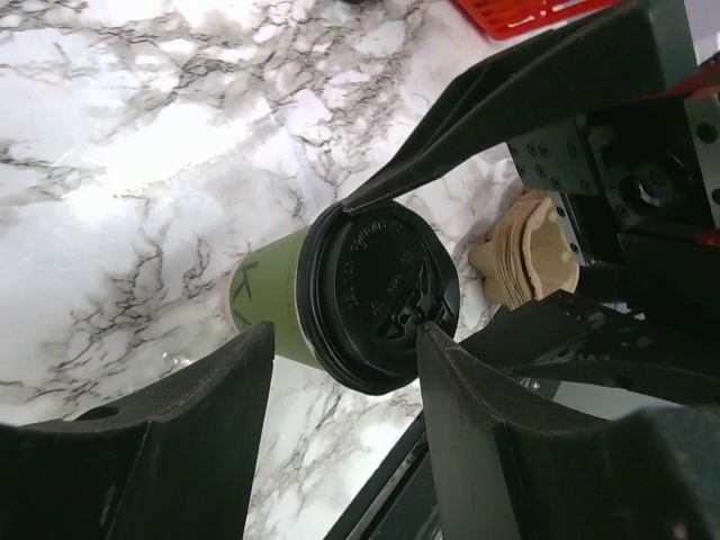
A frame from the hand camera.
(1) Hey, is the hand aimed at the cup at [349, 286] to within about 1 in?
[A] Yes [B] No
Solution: [A] Yes
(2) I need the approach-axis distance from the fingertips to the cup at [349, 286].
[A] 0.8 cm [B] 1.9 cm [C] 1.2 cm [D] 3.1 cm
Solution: [D] 3.1 cm
